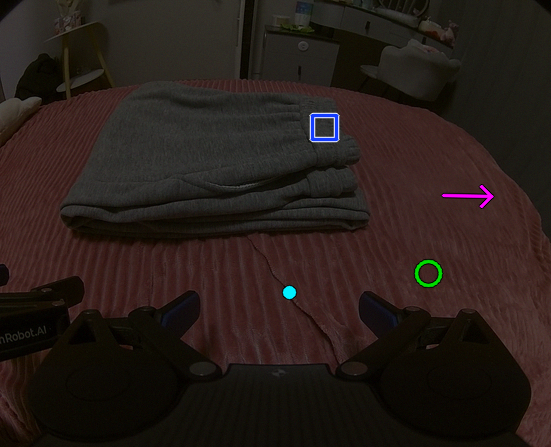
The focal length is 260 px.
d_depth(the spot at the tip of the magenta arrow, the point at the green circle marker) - 11.9 cm
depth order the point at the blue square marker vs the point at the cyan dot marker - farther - the point at the blue square marker
